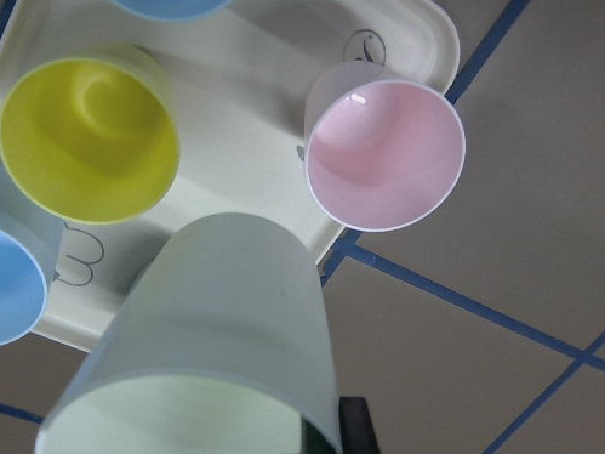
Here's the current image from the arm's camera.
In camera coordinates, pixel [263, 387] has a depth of 12.6 centimeters.
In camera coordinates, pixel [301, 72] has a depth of 31.6 centimeters.
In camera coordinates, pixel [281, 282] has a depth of 17.1 centimeters.
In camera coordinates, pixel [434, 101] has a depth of 25.9 centimeters.
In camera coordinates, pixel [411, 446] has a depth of 48.8 centimeters.
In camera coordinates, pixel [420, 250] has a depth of 39.1 centimeters.
